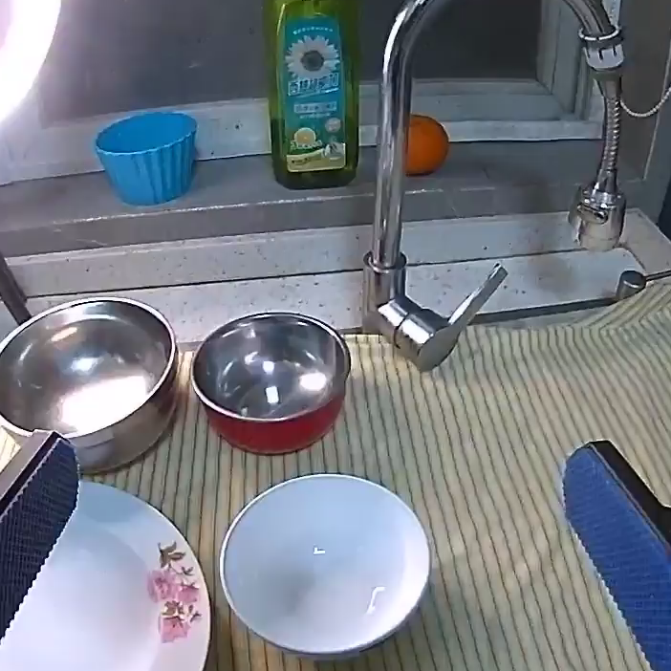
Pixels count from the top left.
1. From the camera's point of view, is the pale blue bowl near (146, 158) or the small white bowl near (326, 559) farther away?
The pale blue bowl.
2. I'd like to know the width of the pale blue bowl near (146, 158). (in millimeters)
99 mm.
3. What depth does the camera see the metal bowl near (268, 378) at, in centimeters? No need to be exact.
44 cm.
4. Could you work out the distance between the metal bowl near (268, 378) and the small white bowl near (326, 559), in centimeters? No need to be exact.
15 cm.
